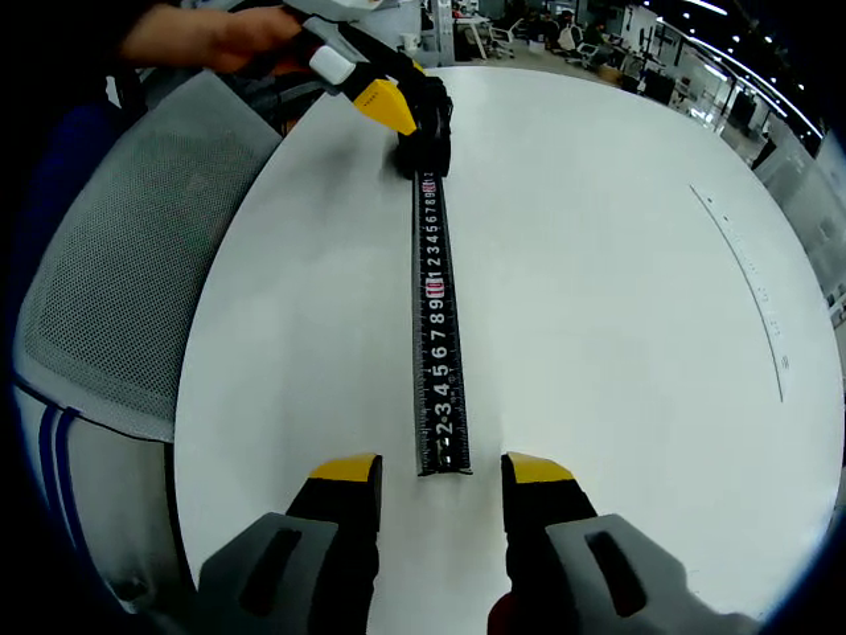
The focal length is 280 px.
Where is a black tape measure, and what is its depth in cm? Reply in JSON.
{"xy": [439, 377], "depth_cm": 13.9}
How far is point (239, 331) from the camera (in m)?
0.181
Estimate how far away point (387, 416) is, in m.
0.151
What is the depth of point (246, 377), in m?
0.165
